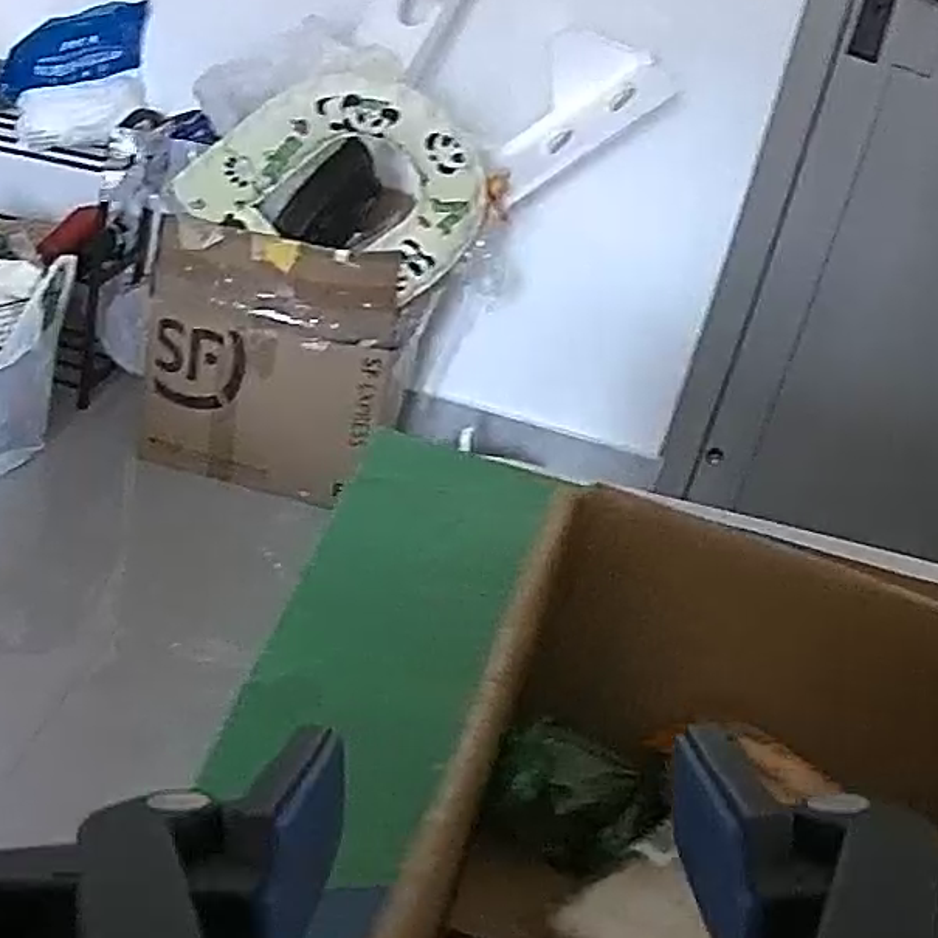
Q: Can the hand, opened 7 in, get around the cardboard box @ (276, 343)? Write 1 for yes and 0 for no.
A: 0
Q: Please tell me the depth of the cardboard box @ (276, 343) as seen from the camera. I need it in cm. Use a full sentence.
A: From where the picture was taken, the cardboard box @ (276, 343) is about 171.2 cm away.
